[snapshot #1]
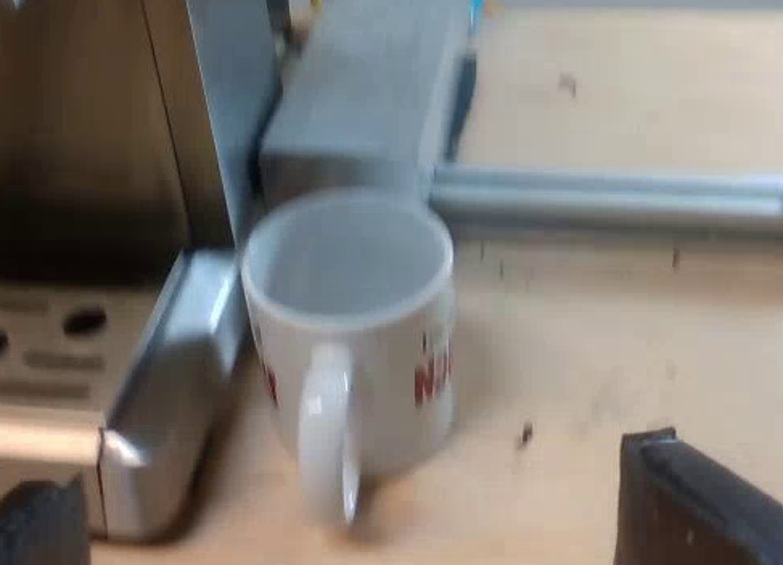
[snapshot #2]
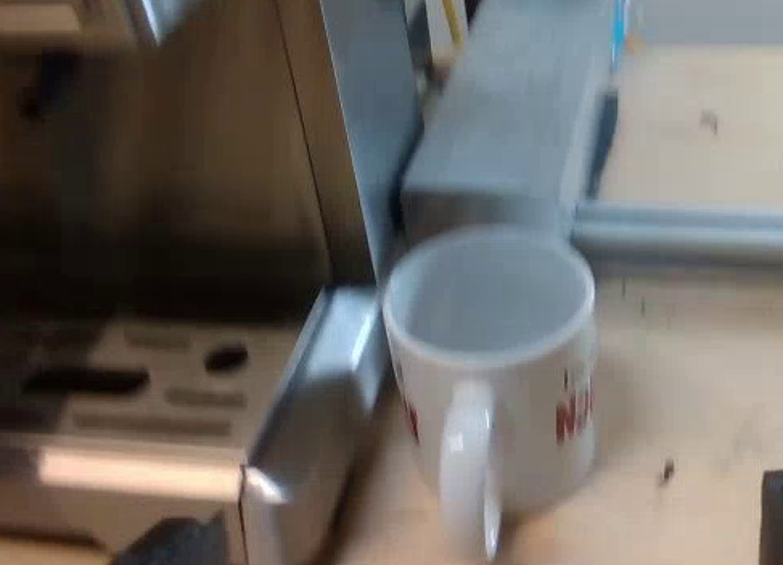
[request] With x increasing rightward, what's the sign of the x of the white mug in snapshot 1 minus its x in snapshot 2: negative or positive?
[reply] negative
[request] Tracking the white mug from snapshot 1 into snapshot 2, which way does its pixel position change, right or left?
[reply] right
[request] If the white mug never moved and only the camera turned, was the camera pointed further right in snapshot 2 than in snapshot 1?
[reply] no
